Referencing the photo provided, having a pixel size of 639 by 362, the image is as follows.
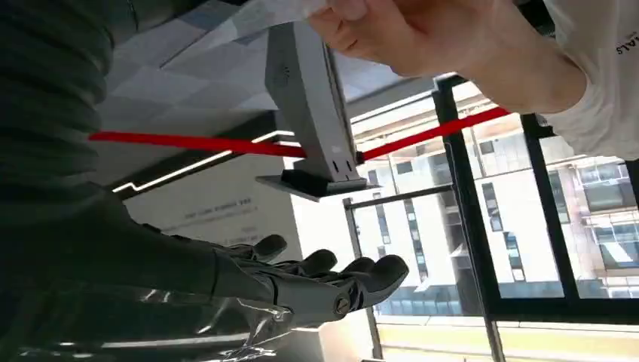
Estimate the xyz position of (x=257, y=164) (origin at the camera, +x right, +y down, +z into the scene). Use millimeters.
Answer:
(-653, -203, 3391)

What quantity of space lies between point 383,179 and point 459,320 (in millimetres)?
1681

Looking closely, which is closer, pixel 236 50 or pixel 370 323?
pixel 236 50

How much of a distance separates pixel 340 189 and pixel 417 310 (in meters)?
2.86

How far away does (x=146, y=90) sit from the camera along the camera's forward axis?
7.429ft

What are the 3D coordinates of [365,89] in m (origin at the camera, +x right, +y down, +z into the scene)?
(0.459, -0.950, 3.286)

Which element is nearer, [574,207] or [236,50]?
[236,50]

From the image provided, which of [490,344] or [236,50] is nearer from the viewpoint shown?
[236,50]

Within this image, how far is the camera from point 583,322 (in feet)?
8.69

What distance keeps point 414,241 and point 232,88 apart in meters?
2.46

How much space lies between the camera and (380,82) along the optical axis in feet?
10.45

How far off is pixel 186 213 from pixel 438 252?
2920 mm

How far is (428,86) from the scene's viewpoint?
129.17 inches

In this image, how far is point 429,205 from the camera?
3.53 m

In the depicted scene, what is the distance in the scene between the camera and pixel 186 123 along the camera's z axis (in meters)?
3.04

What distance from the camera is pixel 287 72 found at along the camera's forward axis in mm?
1315

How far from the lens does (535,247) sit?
2956 mm

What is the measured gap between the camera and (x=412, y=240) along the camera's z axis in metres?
3.61

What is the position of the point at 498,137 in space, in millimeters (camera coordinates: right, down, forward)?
(1742, -450, 3168)

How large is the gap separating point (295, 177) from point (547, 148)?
2.74 m

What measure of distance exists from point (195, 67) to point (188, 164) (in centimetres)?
198.2
